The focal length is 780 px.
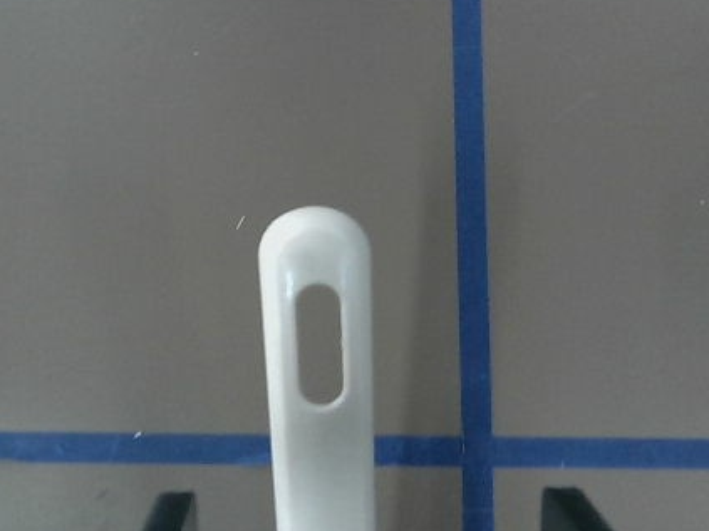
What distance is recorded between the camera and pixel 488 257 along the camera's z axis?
0.256 metres

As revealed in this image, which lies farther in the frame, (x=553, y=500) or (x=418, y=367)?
(x=418, y=367)

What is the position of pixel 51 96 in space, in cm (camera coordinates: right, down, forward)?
(-10.2, -5.7, 25.4)

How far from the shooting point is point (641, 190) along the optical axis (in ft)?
0.847

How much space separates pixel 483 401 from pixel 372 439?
1.47 inches

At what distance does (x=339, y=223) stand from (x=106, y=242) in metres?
0.077

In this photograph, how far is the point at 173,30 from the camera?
0.842ft

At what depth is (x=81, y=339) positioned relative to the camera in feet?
0.820

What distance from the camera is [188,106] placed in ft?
0.838

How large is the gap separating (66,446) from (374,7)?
17.6 cm

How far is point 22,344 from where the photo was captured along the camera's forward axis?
24.9 centimetres

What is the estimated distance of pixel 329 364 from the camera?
0.826ft

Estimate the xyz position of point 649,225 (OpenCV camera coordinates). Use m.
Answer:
(0.095, -0.013, 0.258)

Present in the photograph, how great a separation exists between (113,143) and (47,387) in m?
0.083

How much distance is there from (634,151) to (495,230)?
0.052 m

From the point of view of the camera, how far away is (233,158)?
25.5 cm

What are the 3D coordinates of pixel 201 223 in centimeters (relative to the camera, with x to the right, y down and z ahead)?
(-5.0, -1.4, 25.3)

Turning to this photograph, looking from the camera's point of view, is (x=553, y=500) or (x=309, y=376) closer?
(x=553, y=500)

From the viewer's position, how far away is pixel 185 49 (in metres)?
0.256

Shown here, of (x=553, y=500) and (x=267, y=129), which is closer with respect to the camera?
(x=553, y=500)

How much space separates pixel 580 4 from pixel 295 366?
0.152 m
